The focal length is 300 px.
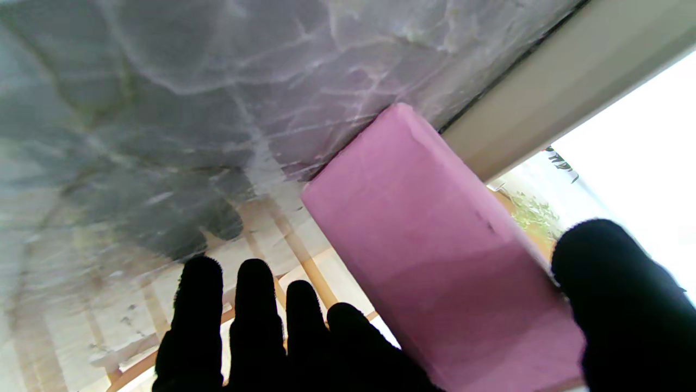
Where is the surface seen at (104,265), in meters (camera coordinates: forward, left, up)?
(0.092, 0.074, -0.021)

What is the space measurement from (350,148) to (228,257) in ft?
0.339

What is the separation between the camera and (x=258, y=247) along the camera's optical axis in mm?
185

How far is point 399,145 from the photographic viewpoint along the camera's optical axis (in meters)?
0.093

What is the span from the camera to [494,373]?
0.088 metres

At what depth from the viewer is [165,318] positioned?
208mm

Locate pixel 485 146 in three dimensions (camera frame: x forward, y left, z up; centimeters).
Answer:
(15.9, -7.7, 2.8)

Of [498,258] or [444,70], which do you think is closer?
[498,258]

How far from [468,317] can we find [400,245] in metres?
0.029

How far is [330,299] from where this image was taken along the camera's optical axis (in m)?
0.386

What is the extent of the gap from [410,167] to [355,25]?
0.044 meters

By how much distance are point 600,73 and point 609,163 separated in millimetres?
1024

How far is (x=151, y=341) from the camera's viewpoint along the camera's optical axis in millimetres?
263

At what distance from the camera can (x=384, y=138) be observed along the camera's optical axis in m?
0.095

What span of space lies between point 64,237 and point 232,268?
12.8 cm

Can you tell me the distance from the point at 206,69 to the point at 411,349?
0.322 feet

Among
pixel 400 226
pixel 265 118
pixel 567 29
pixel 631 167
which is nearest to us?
pixel 265 118

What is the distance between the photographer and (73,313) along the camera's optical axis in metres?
0.110

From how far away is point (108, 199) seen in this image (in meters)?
0.066

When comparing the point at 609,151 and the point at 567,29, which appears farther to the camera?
the point at 609,151

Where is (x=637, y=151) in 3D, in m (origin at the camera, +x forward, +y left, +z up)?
(0.855, -0.868, 0.136)

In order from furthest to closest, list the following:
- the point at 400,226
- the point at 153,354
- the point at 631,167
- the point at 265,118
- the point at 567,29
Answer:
the point at 631,167
the point at 153,354
the point at 567,29
the point at 400,226
the point at 265,118

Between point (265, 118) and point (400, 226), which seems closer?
point (265, 118)
